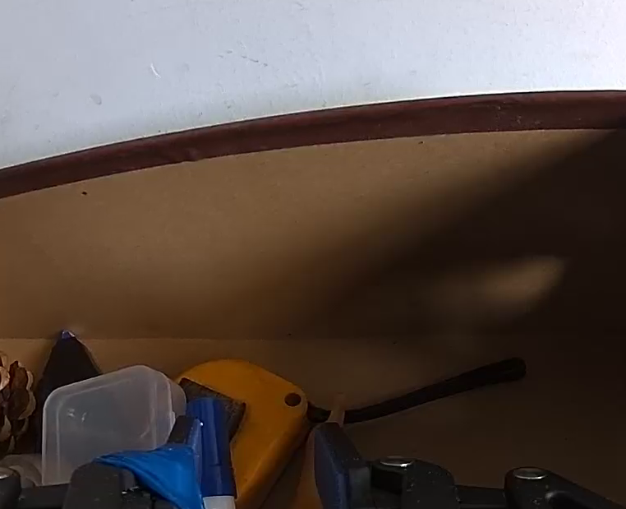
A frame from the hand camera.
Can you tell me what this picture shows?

A gripper is over an open brown box with a dark red rim, holding a yellow tape measure, a translucent plastic container, a blue-and-white item and part of a pinecone.

How much distance lies between the box at (264, 242) and the spot at (432, 389), point to point in millimeters?

82mm

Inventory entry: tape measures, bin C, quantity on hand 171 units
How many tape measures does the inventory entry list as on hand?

171 units

How far does the camera sit from the box at (264, 242) in millimeters?

210mm

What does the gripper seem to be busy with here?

Reaching into a box of small items

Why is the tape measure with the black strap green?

It isn't green; its casing is yellow-orange.

